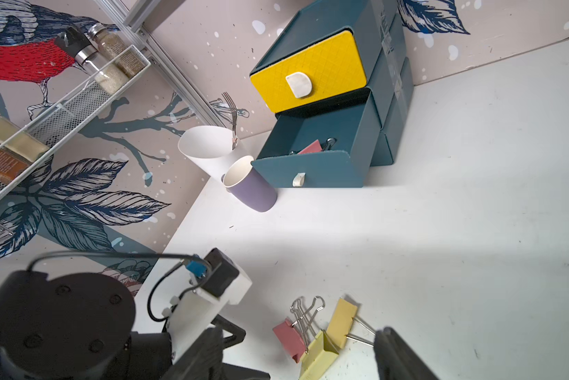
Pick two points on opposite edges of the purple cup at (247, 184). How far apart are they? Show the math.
Actual size ≈ 12.0 cm
Edges: (233, 164), (266, 211)
Size in the image = √((266 − 233)² + (211 − 164)²) = 57 px
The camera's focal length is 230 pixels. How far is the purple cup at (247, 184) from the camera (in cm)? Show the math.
Depth = focal length × actual size / size in the image = 230 × 12.0 / 57 = 48.4 cm
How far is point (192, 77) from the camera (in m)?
0.771
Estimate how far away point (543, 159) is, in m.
0.298
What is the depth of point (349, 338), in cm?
29.4
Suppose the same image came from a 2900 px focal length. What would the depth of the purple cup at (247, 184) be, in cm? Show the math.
Depth = focal length × actual size / size in the image = 2900 × 12.0 / 57 = 610.5 cm
